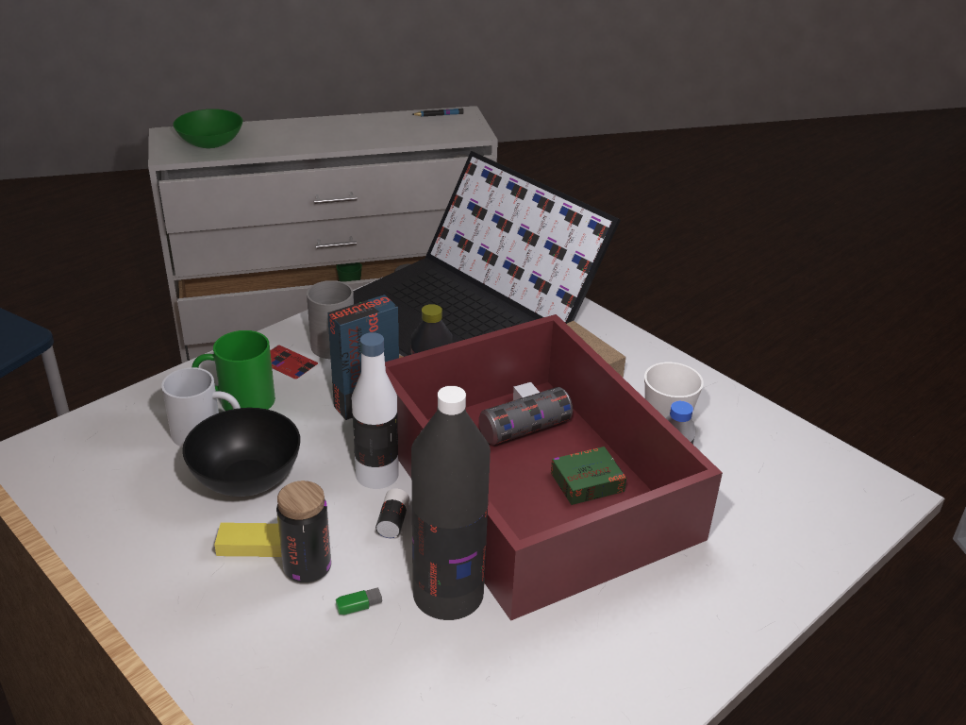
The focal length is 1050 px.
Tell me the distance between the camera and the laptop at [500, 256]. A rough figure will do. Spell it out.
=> One hundred eighty-three centimetres.
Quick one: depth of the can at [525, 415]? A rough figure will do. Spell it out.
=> One hundred fifty-one centimetres.
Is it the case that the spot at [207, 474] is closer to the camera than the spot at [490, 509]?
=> Nope.
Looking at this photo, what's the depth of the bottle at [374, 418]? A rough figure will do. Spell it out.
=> One hundred thirty-seven centimetres.
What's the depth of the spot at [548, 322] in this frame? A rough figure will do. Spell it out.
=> One hundred fifty-eight centimetres.
